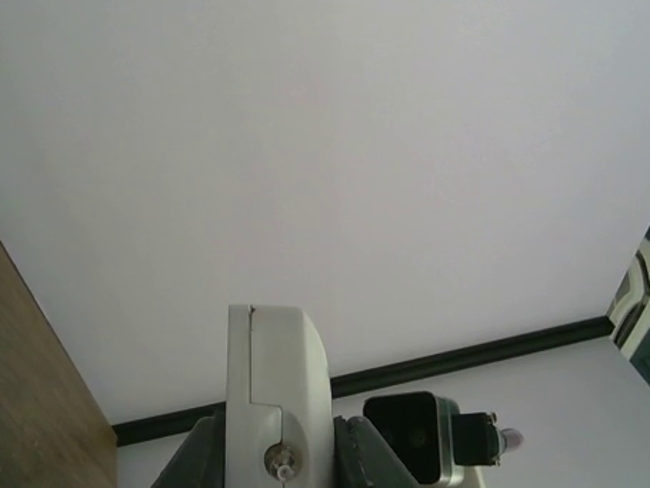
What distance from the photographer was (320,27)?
57.9 centimetres

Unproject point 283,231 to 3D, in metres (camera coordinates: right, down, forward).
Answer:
(-0.057, -0.016, 0.752)

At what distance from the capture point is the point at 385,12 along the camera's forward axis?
58.8 cm

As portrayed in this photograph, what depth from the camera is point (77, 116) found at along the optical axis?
56.3 centimetres

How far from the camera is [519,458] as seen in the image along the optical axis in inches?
36.85

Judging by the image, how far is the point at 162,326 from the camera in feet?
2.655

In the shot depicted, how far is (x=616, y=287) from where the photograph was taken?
3.540 feet

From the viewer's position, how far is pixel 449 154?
2.442 ft

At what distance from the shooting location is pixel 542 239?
917 millimetres

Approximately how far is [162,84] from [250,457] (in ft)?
1.813

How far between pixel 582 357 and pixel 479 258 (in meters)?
0.354

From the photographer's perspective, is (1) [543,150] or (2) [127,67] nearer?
(2) [127,67]

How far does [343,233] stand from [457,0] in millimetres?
324

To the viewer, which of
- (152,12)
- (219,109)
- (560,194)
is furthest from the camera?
(560,194)

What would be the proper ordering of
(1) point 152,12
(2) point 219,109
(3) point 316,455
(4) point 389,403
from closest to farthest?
(3) point 316,455 → (4) point 389,403 → (1) point 152,12 → (2) point 219,109

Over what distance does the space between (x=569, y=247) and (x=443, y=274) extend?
223 millimetres

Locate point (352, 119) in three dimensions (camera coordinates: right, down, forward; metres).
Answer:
(0.031, -0.147, 0.665)

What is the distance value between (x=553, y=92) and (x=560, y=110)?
0.116 ft

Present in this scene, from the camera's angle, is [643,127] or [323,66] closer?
[323,66]

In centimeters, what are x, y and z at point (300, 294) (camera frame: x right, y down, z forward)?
(-3.8, 7.7, 84.7)

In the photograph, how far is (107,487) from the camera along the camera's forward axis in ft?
2.634

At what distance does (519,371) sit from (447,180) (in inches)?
18.62
